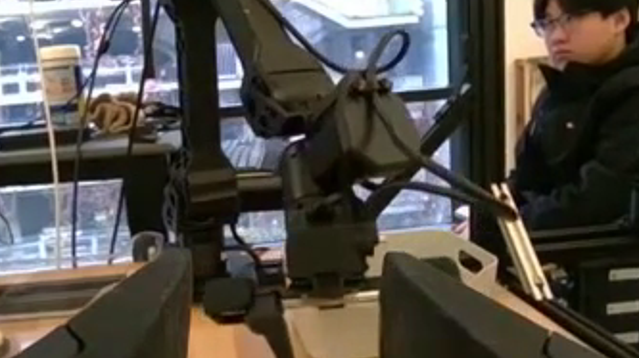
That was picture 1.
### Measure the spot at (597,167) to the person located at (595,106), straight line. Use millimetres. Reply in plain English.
It's about 158 mm.

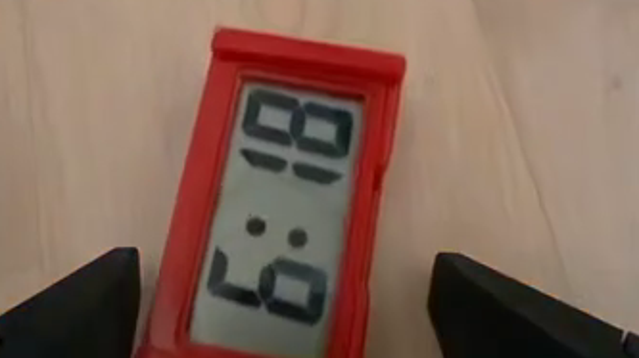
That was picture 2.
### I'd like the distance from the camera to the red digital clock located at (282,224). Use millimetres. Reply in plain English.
Roughly 104 mm from the viewpoint.

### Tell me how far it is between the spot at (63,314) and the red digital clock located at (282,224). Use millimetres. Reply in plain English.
Best guess: 40 mm.

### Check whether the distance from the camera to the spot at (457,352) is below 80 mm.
no

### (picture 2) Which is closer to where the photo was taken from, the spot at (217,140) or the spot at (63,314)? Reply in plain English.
the spot at (63,314)

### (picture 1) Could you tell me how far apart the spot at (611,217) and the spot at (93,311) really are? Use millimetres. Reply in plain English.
It's about 1424 mm.

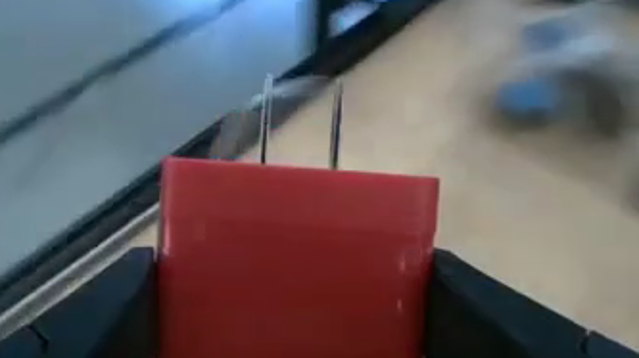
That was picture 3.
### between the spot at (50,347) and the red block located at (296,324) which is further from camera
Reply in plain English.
The more distant is the red block located at (296,324).

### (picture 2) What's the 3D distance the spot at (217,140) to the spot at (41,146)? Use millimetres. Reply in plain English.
approx 40 mm

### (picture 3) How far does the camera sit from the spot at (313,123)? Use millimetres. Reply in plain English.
Estimated at 449 mm.

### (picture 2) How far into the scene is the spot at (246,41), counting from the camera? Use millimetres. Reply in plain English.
I'd estimate 110 mm.

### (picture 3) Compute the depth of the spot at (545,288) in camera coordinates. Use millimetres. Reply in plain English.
The camera is 354 mm from the spot at (545,288).

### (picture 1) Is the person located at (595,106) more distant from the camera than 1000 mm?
yes

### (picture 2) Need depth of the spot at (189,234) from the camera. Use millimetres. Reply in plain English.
It's about 101 mm away.

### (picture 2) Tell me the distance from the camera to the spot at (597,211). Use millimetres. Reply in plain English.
Its depth is about 119 mm.

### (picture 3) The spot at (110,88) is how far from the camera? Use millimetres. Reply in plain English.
1964 mm or so.

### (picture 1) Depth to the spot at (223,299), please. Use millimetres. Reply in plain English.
It's about 465 mm away.

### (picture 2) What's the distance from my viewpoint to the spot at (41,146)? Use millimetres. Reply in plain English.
About 118 mm.

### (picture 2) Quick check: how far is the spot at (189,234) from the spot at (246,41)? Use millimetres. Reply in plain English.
I'd say 36 mm.

